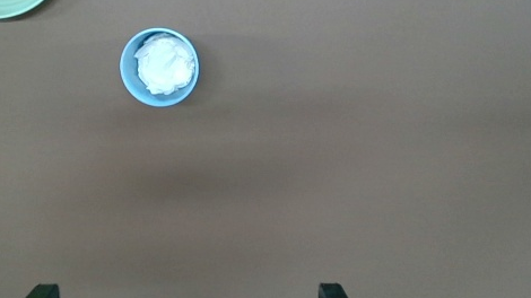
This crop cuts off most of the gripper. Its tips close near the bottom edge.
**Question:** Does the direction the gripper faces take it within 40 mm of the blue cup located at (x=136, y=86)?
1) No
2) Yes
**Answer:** 1

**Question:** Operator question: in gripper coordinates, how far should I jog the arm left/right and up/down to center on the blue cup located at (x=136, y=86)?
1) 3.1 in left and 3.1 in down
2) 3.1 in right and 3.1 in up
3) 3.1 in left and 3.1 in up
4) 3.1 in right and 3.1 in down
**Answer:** 3

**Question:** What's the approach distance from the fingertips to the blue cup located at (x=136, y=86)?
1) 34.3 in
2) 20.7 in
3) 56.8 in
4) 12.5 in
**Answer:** 4

